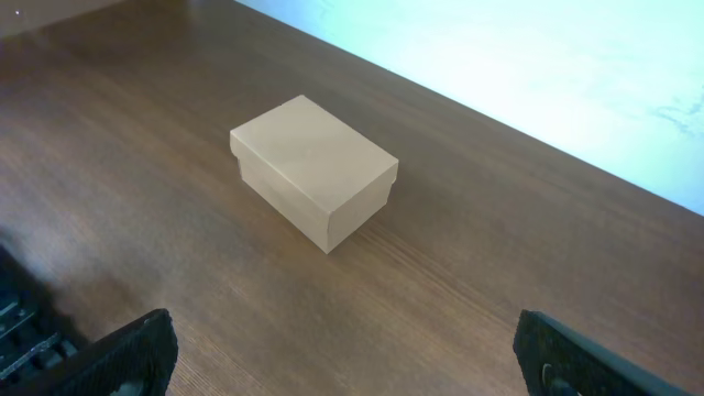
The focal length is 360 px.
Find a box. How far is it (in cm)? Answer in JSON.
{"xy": [319, 171], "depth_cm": 46.5}
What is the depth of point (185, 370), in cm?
39.4
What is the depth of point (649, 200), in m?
0.639
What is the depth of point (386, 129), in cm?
69.3
